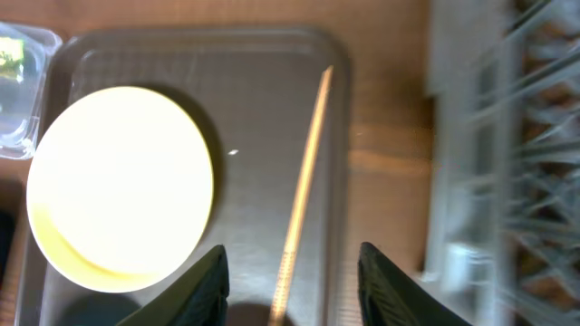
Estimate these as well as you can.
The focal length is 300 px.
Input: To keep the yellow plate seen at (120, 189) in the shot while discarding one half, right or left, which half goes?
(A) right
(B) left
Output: (A)
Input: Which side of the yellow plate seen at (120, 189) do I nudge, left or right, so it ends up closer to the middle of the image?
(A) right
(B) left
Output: (B)
